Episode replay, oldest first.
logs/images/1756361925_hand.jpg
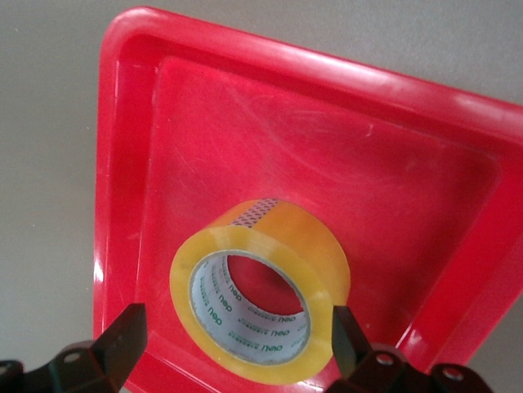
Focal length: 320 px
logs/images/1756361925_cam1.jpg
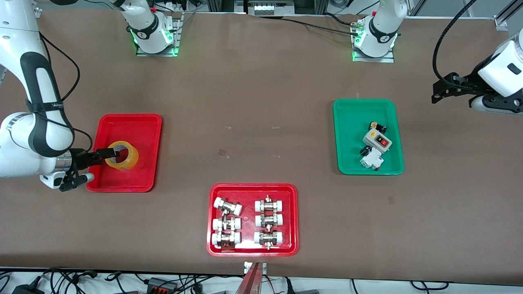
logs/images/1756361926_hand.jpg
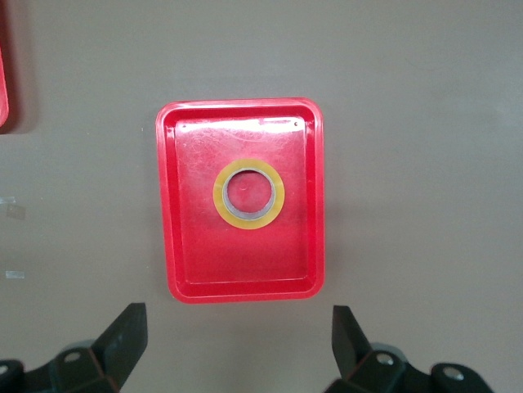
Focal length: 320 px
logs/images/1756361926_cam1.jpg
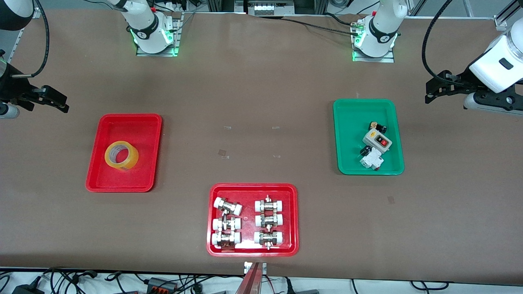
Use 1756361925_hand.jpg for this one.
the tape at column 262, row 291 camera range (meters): 0.246
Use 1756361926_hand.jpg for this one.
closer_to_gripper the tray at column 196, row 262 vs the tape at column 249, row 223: tape
